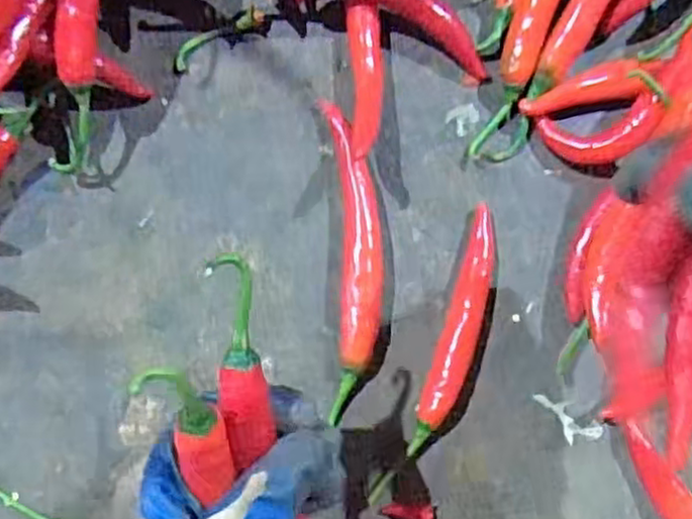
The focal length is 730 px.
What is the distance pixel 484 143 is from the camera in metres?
0.406

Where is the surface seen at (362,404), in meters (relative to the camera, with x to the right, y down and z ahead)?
(0.009, 0.078, 0.391)

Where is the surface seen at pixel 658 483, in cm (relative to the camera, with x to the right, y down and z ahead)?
(16.5, 11.9, 38.5)

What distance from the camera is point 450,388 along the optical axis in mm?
382

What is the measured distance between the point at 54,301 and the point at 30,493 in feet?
0.335

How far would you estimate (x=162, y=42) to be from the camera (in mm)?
406

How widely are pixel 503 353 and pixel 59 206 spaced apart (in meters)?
0.255

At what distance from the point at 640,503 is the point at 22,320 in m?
0.348

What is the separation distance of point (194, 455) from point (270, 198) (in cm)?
17.4

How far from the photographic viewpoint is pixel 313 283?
397mm

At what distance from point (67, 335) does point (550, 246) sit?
26.6 cm

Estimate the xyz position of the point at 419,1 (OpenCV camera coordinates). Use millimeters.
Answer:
(39, -136, 393)

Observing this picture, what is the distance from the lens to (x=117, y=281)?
0.391 metres

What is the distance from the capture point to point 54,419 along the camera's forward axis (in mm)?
383

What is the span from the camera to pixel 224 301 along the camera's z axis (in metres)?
0.392

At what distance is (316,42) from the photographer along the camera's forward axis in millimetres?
410

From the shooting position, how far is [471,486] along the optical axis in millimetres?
390

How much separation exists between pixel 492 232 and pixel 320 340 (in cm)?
11.1
